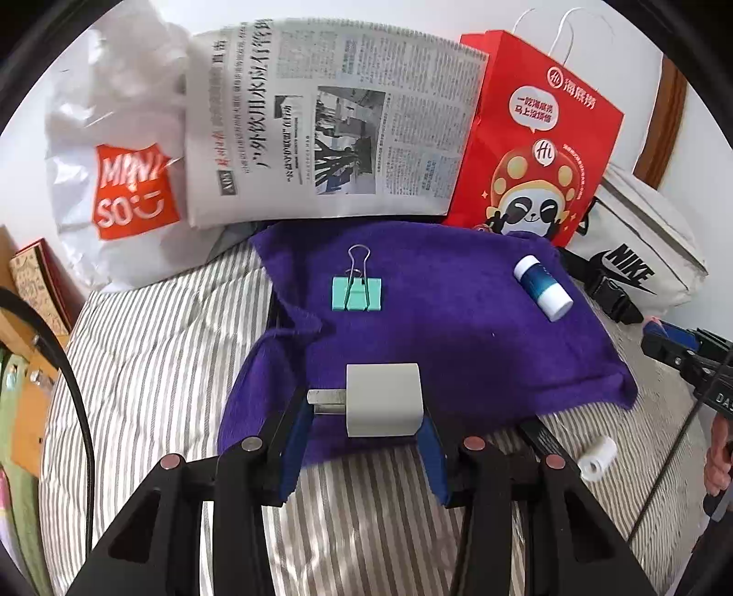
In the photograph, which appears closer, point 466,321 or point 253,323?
point 253,323

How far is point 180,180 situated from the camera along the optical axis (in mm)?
156

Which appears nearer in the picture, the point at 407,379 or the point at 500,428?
the point at 407,379

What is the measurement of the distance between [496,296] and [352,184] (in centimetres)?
18.6

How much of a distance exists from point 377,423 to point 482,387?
14.0 cm

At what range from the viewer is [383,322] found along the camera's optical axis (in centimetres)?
23.4

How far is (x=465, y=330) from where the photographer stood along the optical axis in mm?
240

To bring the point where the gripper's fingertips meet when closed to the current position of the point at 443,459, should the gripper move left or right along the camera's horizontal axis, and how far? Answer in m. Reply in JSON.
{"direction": "right", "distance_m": 0.023}

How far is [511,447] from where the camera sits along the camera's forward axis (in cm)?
17.6

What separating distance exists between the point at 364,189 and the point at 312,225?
60 mm

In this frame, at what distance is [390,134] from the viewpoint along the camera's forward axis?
221 mm

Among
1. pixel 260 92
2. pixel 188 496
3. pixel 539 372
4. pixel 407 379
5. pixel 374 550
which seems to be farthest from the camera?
pixel 539 372

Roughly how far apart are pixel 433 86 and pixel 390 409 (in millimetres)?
267

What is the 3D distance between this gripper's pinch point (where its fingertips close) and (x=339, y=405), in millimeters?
27

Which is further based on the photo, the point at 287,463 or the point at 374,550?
the point at 374,550

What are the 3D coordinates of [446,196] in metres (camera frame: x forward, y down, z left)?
(0.279, -0.132, -0.093)

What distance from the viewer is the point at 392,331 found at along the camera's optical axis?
22.9 centimetres

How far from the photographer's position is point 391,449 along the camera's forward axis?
0.172 meters

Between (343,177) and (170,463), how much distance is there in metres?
0.243

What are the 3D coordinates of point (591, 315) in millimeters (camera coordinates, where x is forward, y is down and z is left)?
(239, -2, -258)

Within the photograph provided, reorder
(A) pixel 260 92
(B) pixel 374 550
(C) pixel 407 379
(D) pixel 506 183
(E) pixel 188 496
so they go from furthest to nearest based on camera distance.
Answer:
(D) pixel 506 183 → (A) pixel 260 92 → (B) pixel 374 550 → (C) pixel 407 379 → (E) pixel 188 496

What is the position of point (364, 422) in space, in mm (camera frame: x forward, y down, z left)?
(98, 38, -1)

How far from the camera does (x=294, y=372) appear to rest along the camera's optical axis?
184 mm

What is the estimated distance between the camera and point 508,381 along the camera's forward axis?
0.690ft

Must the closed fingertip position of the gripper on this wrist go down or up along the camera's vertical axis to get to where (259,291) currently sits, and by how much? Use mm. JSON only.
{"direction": "up", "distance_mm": 58}

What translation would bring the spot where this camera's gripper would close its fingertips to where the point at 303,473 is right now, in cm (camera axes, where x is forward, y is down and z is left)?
(2.5, 6.4, 3.7)

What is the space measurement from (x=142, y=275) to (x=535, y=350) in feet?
1.303
